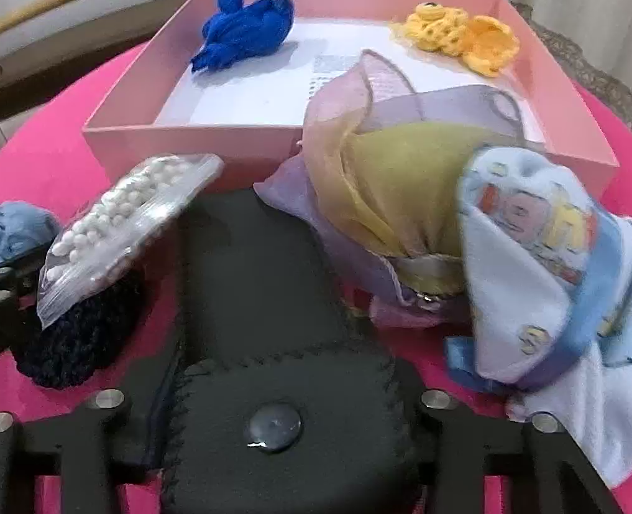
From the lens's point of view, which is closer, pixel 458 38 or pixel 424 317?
pixel 424 317

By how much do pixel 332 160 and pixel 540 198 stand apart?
69mm

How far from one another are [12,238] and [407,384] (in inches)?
6.97

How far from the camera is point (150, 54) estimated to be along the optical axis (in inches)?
9.00

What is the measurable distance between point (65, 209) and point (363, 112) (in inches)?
7.65

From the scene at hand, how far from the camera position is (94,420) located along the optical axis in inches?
2.57

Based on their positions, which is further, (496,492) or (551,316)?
(496,492)

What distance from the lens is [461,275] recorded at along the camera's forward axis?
0.13 meters

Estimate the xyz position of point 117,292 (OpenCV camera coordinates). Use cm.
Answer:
(-8.8, 1.7, 15.4)

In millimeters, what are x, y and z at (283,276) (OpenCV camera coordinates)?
(-10, 6, 116)

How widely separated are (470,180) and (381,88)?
51 millimetres

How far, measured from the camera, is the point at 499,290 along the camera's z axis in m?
0.11

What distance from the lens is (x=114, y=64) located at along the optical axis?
1.013 ft

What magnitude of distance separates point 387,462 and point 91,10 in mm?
1696

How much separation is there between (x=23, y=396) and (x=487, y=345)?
208 mm

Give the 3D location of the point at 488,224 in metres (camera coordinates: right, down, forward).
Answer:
(0.050, -0.009, 0.103)

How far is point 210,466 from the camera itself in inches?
2.55

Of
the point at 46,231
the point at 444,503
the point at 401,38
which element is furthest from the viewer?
the point at 401,38

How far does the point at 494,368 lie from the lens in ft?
0.40

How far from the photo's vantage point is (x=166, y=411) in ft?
0.25

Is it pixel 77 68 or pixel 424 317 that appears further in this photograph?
pixel 77 68

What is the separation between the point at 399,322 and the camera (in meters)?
0.15

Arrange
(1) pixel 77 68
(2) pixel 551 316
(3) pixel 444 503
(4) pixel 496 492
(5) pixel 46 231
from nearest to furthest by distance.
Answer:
(3) pixel 444 503
(2) pixel 551 316
(4) pixel 496 492
(5) pixel 46 231
(1) pixel 77 68
